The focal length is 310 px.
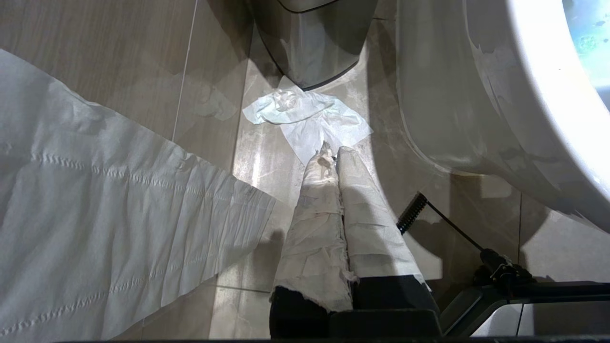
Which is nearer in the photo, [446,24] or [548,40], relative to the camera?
[548,40]

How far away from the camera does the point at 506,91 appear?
0.857ft

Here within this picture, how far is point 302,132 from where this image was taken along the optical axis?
0.655 metres

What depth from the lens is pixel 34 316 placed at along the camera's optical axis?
105 mm

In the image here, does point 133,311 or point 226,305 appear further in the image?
point 226,305

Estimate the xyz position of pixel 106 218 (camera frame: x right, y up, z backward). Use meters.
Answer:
(-0.084, -0.019, -0.132)

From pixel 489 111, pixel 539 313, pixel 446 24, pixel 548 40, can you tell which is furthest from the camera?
pixel 446 24

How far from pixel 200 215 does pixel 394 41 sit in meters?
0.627

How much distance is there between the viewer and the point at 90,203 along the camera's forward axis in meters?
0.121

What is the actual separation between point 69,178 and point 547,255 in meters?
0.816

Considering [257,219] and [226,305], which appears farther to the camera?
[226,305]

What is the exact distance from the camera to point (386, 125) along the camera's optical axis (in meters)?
0.665

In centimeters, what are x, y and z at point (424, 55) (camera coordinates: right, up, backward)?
(22.4, 22.0, -56.0)

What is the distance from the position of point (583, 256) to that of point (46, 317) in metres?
0.873

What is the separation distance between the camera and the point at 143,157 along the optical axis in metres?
0.151

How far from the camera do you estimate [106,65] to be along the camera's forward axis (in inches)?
10.29

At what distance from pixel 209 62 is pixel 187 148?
143 mm

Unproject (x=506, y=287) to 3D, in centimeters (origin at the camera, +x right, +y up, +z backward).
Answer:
(28.4, -15.5, -42.2)

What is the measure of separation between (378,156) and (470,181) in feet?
0.672

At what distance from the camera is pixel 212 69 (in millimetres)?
486

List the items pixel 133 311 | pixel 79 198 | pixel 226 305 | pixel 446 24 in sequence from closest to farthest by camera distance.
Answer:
pixel 79 198 → pixel 133 311 → pixel 446 24 → pixel 226 305

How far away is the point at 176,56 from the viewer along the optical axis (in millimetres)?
369

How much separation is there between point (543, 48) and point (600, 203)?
0.409ft
